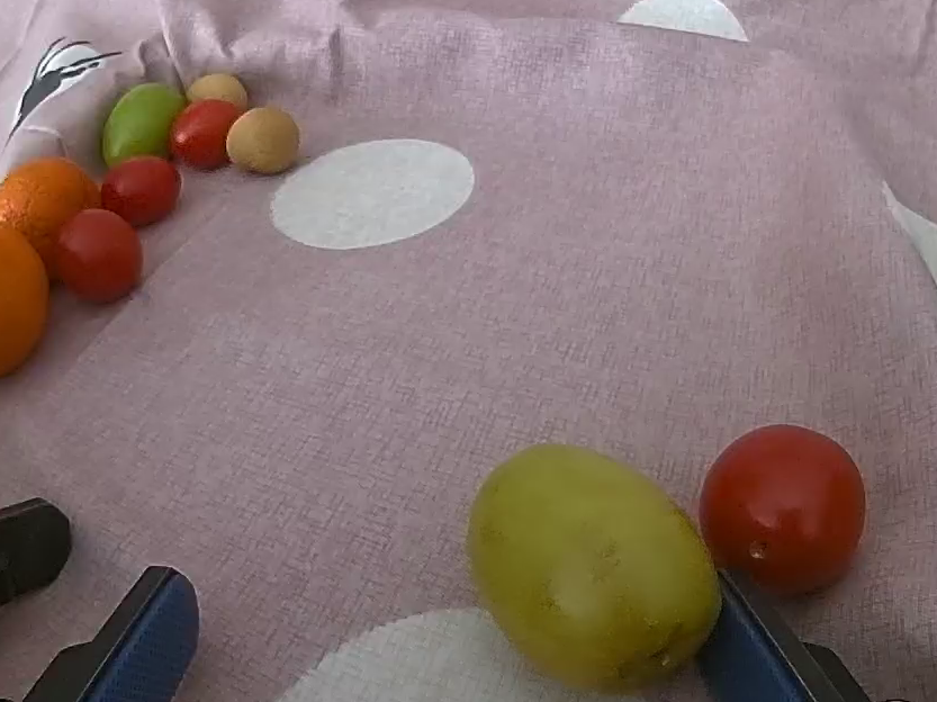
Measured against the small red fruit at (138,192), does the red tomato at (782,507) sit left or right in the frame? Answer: Right.
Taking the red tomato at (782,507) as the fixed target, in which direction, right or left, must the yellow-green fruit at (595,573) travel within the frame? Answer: Right.
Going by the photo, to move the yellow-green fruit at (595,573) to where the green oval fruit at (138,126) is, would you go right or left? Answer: Left.
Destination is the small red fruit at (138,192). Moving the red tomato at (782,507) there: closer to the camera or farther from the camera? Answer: Farther.
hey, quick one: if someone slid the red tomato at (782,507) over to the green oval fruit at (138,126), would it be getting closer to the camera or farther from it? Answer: Farther.
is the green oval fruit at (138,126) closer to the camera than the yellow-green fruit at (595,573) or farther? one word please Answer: Farther.
